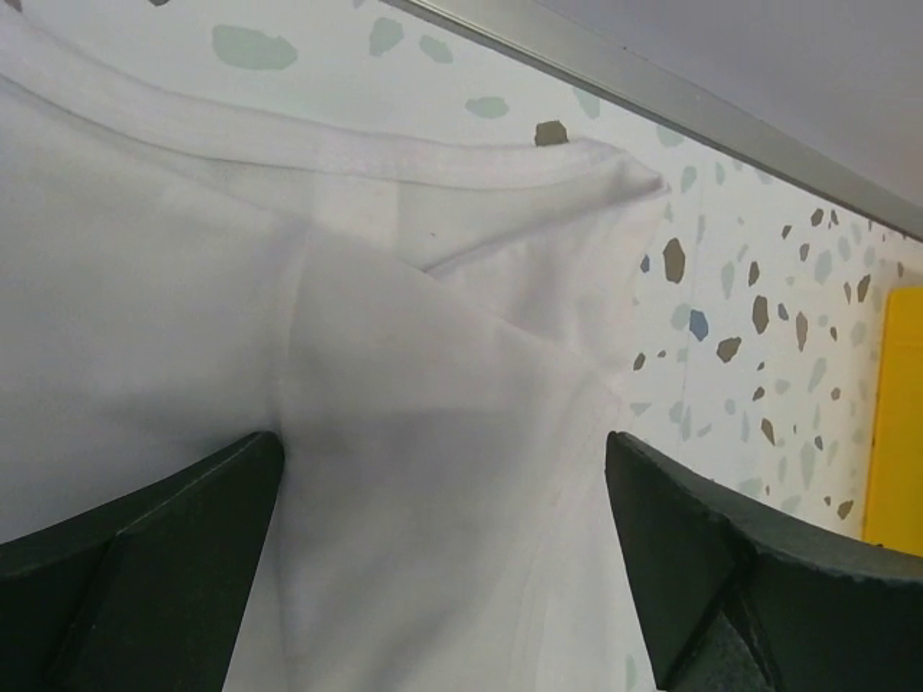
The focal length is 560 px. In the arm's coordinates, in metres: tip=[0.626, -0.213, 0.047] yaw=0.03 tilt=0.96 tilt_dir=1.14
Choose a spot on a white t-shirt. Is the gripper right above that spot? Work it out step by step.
White t-shirt: at (222, 273)
Going straight down, the gripper lands at: (400, 431)
Gap right in the image ≈ -0.049 m
Gap up in the image ≈ 0.044 m
Image right, in the arm's axes = (cos(yaw), sin(yaw)) = (cos(0.03), sin(0.03)) = (1.000, 0.030)
Image up, in the arm's axes = (-sin(yaw), cos(yaw)) = (-0.030, 1.000)
Move = gap right × image right + gap up × image up = -0.049 × (1.000, 0.030) + 0.044 × (-0.030, 1.000) = (-0.050, 0.043) m
New position = tip + move = (0.626, -0.213) + (-0.050, 0.043) = (0.576, -0.170) m
Distance to move = √((-0.050)² + 0.043²) = 0.066 m
Lined up (within 0.02 m)? 0.066 ≥ 0.02, so no
